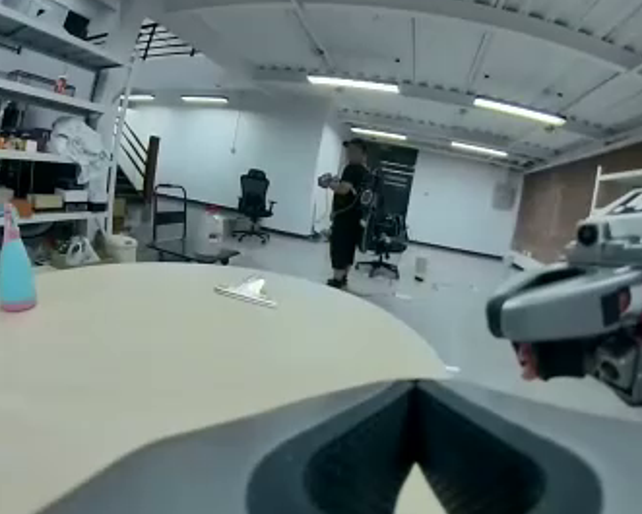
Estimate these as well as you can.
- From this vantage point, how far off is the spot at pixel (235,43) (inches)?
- It's about 135.6 inches away.
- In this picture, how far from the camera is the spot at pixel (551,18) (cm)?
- Depth: 149.5 centimeters.
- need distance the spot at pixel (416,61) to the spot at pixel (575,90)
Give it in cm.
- Somewhere around 206.4 centimeters.
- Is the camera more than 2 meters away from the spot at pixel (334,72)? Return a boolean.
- True
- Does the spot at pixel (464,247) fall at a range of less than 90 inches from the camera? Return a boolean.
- False
